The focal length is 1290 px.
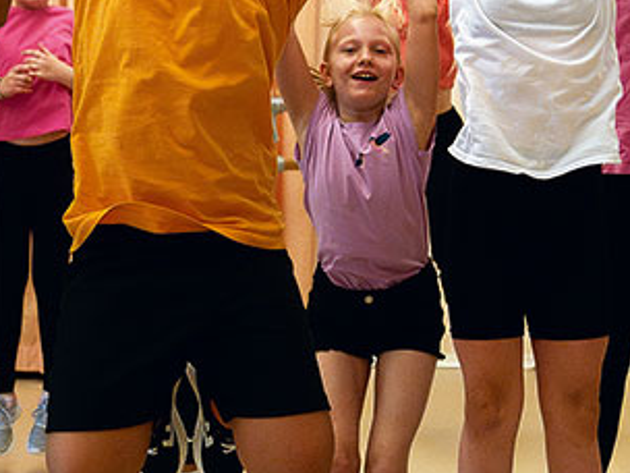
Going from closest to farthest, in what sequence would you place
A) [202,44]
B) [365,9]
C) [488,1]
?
[202,44], [488,1], [365,9]

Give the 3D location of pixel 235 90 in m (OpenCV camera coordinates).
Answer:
(-0.12, -0.22, 1.90)

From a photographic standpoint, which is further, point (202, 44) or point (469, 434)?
point (469, 434)

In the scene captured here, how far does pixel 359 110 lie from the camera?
264 cm

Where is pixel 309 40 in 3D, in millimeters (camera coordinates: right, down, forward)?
(-22, -788, 5176)

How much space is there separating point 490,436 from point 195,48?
0.85 m

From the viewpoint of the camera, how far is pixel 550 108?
7.08ft

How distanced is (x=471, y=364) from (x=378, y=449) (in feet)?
1.23

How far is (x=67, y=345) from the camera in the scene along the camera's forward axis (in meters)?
1.93

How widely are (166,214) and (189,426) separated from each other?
725mm

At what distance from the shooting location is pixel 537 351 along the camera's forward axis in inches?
85.1

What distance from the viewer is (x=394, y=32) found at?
2662mm

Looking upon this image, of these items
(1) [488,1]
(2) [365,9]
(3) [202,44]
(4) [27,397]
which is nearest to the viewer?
(3) [202,44]

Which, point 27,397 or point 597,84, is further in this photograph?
point 27,397

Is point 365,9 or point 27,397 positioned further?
point 27,397

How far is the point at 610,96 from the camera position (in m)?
2.19

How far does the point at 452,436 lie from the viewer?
4222 mm

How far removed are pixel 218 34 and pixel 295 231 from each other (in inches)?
129

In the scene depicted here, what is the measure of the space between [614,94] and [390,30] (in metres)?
0.60

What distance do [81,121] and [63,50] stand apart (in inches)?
80.3

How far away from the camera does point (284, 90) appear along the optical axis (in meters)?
2.69

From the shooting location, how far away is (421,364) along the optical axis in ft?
8.20

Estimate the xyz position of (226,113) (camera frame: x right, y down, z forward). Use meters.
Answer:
(-0.13, -0.18, 1.90)
